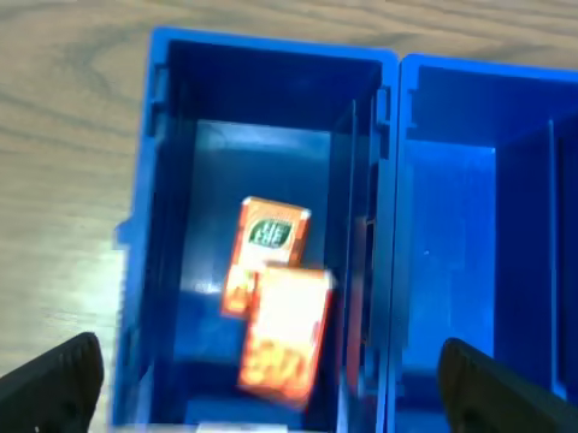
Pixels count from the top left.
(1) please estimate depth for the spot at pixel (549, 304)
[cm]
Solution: around 19.8 centimetres
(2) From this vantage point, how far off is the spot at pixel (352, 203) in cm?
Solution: around 18.5 centimetres
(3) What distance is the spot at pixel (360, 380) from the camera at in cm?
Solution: around 15.2 centimetres
